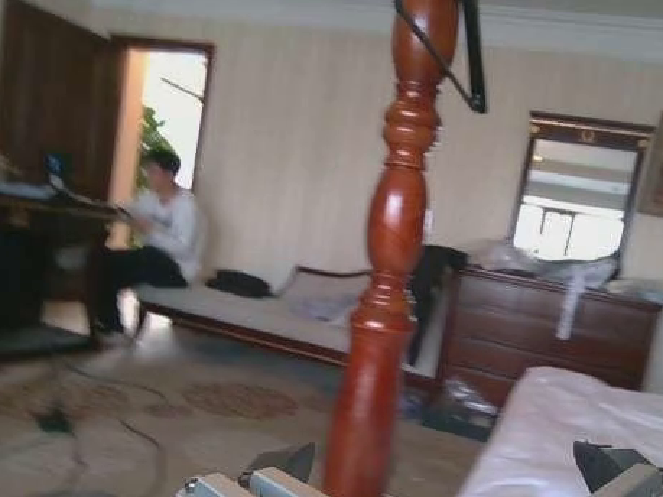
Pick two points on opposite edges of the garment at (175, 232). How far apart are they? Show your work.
Real size: about 55.5 cm
Endpoints: (155, 193), (197, 273)
Size in the image = sqrt((197 - 155)^2 + (273 - 193)^2) = 90 px
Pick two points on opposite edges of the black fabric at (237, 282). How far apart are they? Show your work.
Real size: about 38.9 cm
Endpoints: (214, 277), (269, 291)
Size in the image = sqrt((269 - 214)^2 + (291 - 277)^2) = 57 px
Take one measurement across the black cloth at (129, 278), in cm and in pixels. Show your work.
Real size: about 46.5 cm
Endpoints: (98, 299), (166, 255)
Size in the image = sqrt((166 - 98)^2 + (299 - 255)^2) = 81 px
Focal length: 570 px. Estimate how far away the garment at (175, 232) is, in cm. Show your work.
Depth = focal length * real size / size in the image = 570 * 55.5 / 90 = 351.5 cm
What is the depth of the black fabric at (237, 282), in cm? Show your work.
Depth = focal length * real size / size in the image = 570 * 38.9 / 57 = 389.0 cm
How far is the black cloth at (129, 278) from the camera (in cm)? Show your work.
Depth = focal length * real size / size in the image = 570 * 46.5 / 81 = 327.2 cm
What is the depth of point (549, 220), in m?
3.610
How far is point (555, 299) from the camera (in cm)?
320.6
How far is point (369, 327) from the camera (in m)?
0.736
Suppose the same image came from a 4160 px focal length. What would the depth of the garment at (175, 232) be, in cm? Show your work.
Depth = focal length * real size / size in the image = 4160 * 55.5 / 90 = 2565.3 cm
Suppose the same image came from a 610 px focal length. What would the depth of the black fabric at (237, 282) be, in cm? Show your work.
Depth = focal length * real size / size in the image = 610 * 38.9 / 57 = 416.3 cm
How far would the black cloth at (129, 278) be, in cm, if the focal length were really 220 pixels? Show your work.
Depth = focal length * real size / size in the image = 220 * 46.5 / 81 = 126.3 cm
